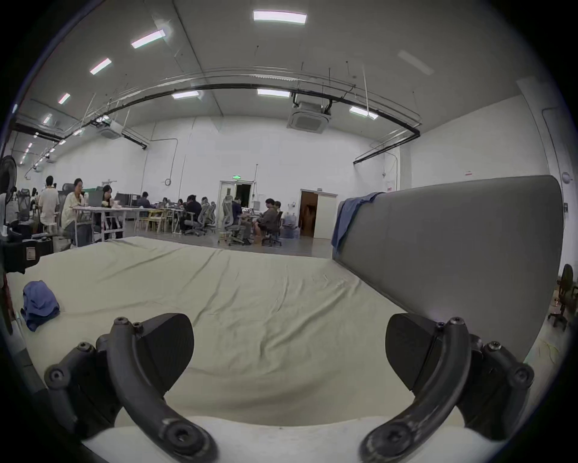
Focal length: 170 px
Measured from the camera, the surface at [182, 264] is 0.84 m away.
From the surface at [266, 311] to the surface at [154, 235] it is 4.80 m.
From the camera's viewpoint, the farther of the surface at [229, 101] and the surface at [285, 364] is the surface at [229, 101].
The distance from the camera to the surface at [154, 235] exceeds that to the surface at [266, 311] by 3.20 m.
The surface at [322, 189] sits 7.39 m from the camera.
